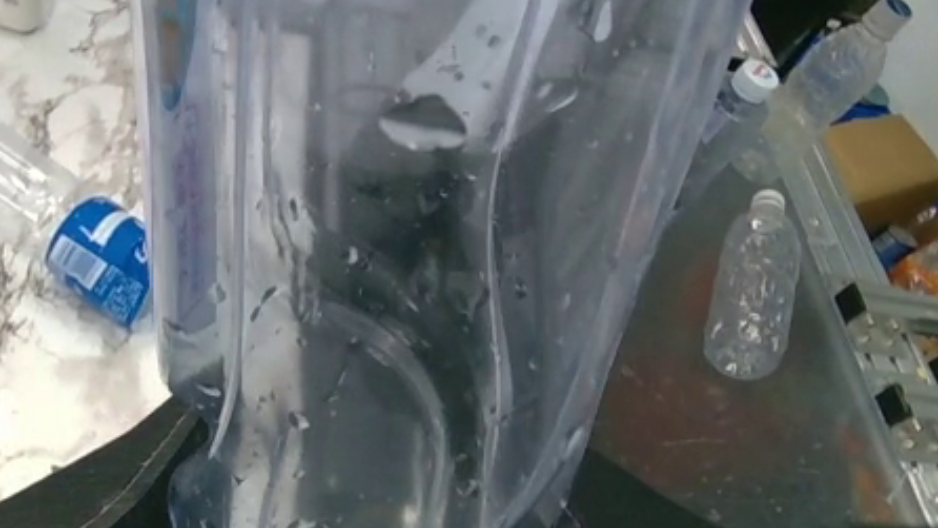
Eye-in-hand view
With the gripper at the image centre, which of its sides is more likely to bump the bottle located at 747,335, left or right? right
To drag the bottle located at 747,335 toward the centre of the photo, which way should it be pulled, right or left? left
